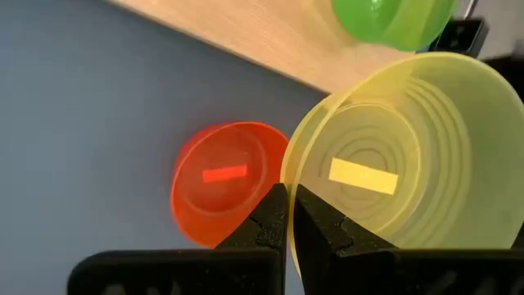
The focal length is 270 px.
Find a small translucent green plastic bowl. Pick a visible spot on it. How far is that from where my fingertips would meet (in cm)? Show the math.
Where the fingertips would meet: pixel (288, 195), depth ≈ 11.0 cm
Small translucent green plastic bowl: pixel (401, 24), depth ≈ 24.2 cm
Forward = object depth - fingertip depth = 24.2 - 11.0 = 13.2 cm
Right of the fingertips ≈ 11.6 cm
Down from the fingertips ≈ -13.4 cm
Straight-line distance = √(forward² + right² + down²) = √(13.2² + 11.6² + (-13.4)²) = 22.1 cm
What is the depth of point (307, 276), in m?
0.08
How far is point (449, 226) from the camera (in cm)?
14.2
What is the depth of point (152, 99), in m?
0.21
